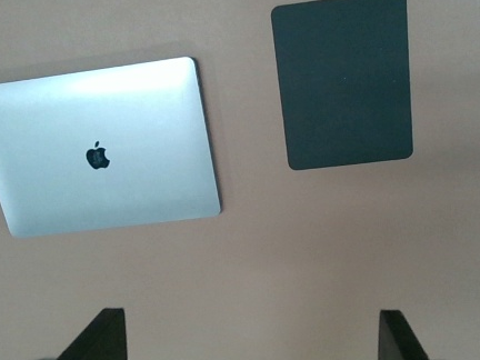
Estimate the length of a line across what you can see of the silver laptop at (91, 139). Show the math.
True size ≈ 21.0 cm
Opposite edges: (82, 73), (104, 227)
Size in pixels = √((104 - 82)² + (227 - 73)²) = 156 px
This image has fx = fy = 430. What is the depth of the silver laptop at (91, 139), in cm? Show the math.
Distance from the camera = focal length × true size / size in pixels = 430 × 21.0 / 156 = 57.9 cm
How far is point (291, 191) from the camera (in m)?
0.587
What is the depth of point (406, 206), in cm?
58.8
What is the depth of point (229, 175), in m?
0.583
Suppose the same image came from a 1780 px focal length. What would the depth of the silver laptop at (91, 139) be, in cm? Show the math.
Distance from the camera = focal length × true size / size in pixels = 1780 × 21.0 / 156 = 239.6 cm
